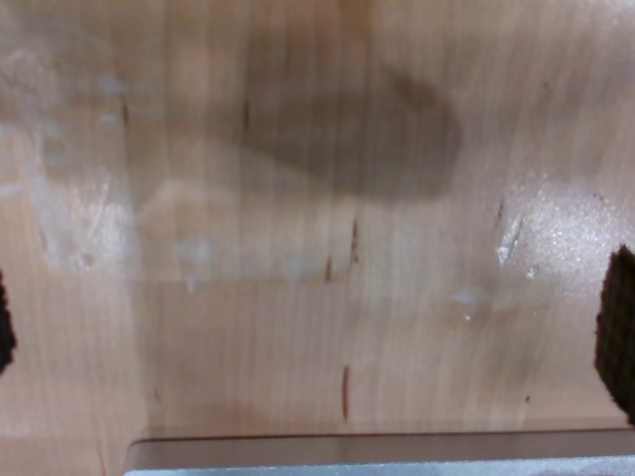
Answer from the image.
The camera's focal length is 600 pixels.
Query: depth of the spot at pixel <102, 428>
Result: The distance from the camera to the spot at pixel <102, 428> is 133 mm.
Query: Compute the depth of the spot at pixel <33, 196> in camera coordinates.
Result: The picture puts the spot at pixel <33, 196> at a depth of 105 mm.
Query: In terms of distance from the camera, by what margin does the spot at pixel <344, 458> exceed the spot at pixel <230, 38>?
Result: From the viewpoint, the spot at pixel <344, 458> is farther than the spot at pixel <230, 38> by approximately 42 mm.
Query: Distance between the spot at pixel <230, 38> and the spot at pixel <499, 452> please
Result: Measured point to point, the spot at pixel <230, 38> and the spot at pixel <499, 452> are 107 mm apart.
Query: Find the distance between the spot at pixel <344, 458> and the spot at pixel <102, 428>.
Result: In the real scene, the spot at pixel <344, 458> and the spot at pixel <102, 428> are separated by 54 mm, point to point.
